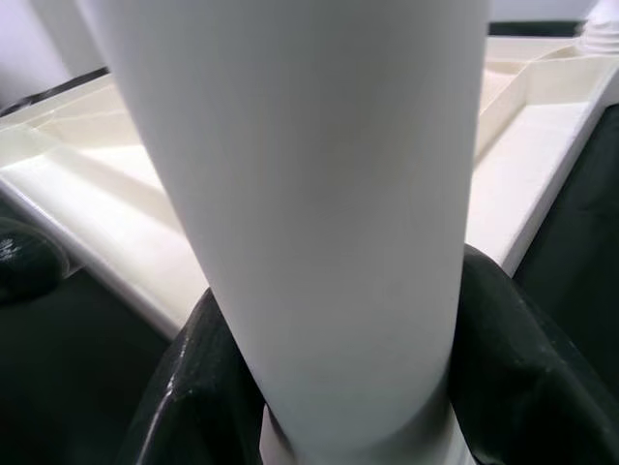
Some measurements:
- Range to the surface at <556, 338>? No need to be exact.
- Roughly 0.06 m.
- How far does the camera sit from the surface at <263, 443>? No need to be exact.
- Estimated at 0.07 m.
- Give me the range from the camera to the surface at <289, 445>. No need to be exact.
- The camera is 0.07 m from the surface at <289, 445>.
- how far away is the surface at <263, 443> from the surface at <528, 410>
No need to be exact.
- They're about 0.04 m apart.
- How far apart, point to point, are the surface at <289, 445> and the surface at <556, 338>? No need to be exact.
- I'd say 0.05 m.
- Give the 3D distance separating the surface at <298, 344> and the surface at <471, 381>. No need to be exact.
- Somewhere around 0.03 m.
